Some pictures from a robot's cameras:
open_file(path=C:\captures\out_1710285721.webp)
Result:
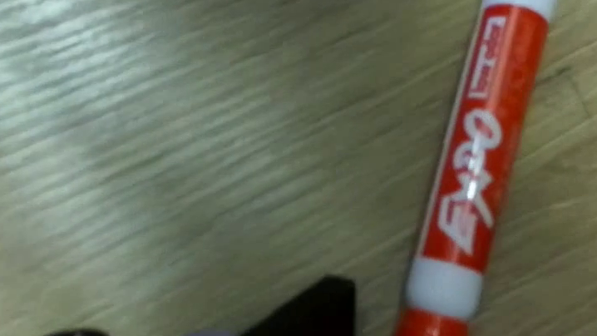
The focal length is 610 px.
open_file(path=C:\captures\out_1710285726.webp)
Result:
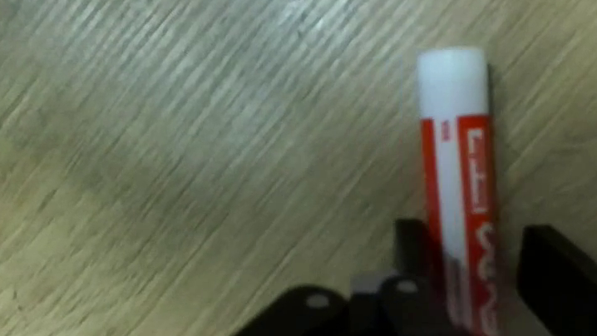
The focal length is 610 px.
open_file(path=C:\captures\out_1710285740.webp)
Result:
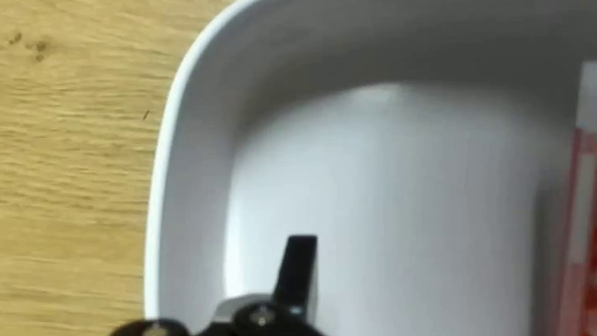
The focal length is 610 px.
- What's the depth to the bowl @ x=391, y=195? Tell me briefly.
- About 222 mm.
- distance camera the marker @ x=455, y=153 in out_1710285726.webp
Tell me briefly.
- 155 mm from the camera.
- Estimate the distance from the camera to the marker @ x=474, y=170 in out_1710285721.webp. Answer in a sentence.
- It's 136 mm away.
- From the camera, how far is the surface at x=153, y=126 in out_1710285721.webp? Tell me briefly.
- Depth: 147 mm.
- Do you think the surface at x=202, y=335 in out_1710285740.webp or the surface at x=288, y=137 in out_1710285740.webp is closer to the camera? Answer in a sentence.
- That would be the surface at x=202, y=335 in out_1710285740.webp.
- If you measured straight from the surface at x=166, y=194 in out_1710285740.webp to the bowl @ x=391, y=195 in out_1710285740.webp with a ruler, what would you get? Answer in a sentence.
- The distance is about 80 mm.
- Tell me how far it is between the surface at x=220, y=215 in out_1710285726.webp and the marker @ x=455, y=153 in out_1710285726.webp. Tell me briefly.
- Roughly 70 mm in a straight line.
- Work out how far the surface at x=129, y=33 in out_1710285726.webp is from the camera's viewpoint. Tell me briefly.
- Somewhere near 183 mm.
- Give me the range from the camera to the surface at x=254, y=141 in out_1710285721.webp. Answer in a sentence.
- I'd say 149 mm.
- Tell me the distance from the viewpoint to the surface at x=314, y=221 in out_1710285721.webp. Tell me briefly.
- Looks like 146 mm.
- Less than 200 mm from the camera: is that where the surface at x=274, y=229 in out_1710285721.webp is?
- yes
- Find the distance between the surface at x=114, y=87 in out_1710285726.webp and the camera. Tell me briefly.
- Around 185 mm.
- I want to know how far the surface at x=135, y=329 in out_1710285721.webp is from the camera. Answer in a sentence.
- It's 137 mm away.
